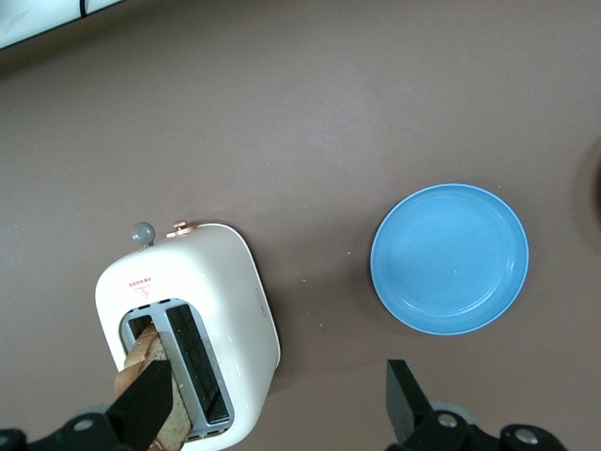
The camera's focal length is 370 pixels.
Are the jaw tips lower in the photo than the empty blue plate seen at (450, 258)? Yes.
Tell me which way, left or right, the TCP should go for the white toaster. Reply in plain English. The lateral correction needed for the white toaster is to the left.
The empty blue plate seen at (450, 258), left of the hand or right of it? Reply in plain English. Compared with the jaws, the empty blue plate is off to the right.
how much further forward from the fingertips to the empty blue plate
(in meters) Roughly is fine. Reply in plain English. The gripper's remaining advance to be level with the empty blue plate is 0.32 m.
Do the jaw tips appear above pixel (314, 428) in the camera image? Yes.
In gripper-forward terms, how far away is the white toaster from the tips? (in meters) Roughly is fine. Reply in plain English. The approach-axis offset between the TCP and the white toaster is 0.19 m.
